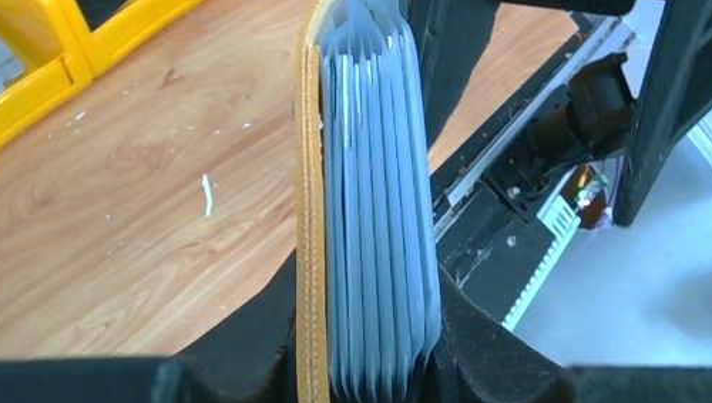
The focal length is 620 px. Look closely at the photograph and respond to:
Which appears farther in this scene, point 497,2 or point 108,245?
point 108,245

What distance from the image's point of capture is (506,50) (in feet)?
2.307

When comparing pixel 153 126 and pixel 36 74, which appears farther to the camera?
pixel 153 126

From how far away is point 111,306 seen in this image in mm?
419

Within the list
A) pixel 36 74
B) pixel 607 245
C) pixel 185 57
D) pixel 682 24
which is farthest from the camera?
pixel 607 245

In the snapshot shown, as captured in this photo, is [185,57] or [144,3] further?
[185,57]

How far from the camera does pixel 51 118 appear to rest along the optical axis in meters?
0.438

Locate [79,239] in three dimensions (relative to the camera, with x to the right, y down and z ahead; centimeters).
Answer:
(-18.7, 2.6, 42.3)

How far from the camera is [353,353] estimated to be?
81mm

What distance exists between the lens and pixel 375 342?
0.264ft

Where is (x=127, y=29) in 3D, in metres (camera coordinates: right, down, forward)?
(-0.165, -0.125, 0.444)

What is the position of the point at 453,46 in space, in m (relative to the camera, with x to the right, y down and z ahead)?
(0.024, -0.038, 0.148)

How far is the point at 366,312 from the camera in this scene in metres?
0.081

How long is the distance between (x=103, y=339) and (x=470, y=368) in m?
0.385

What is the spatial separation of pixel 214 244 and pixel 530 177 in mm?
340

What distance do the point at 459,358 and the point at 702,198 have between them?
0.845 m

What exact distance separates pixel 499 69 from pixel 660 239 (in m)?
0.284

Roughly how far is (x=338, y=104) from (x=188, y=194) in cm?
40.0

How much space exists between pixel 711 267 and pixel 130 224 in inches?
27.02

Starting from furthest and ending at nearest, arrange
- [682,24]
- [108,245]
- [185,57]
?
[185,57] → [108,245] → [682,24]

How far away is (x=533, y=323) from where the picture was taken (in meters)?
0.586

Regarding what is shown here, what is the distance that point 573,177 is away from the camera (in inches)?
26.85

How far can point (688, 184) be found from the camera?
0.792 metres
